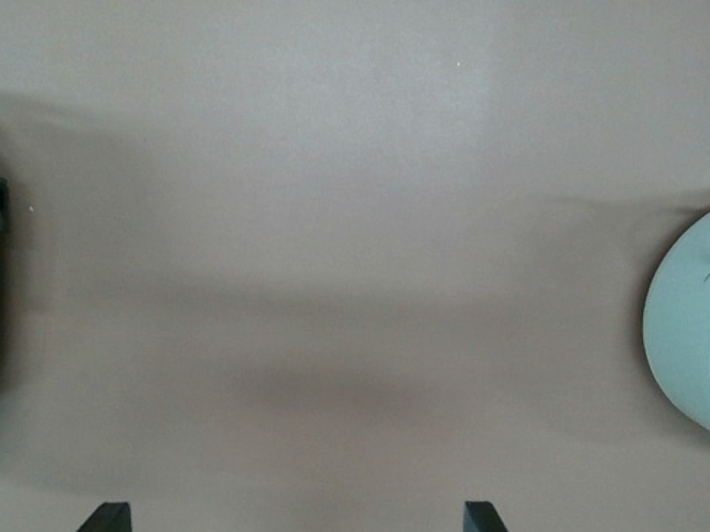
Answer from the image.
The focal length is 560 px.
How far back from the lens is point <415, 147>? 550 mm.
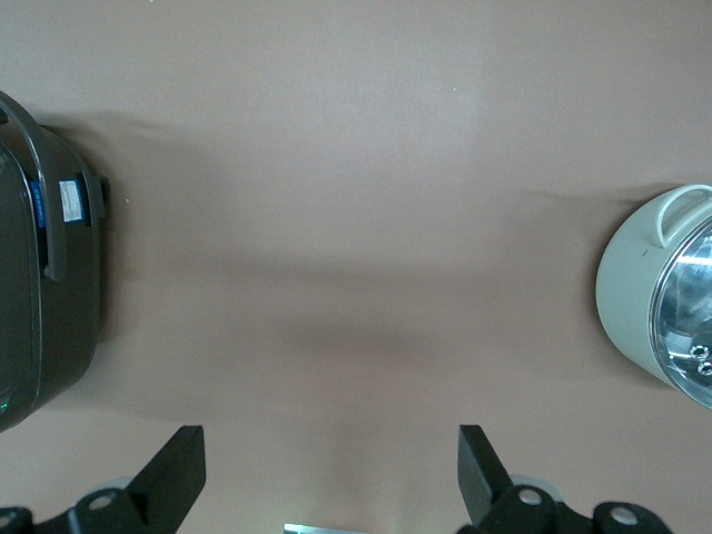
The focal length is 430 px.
How far back from the lens is point <148, 401>? 623 mm.
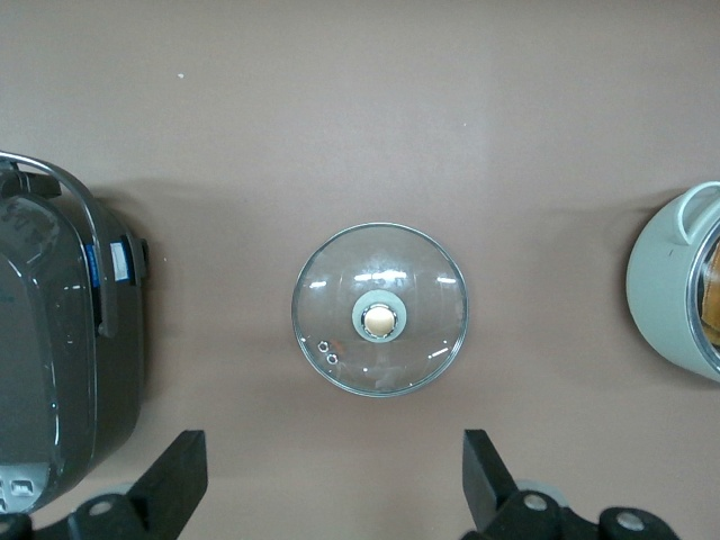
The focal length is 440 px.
How far back from the lens is point <46, 414>? 436 mm.
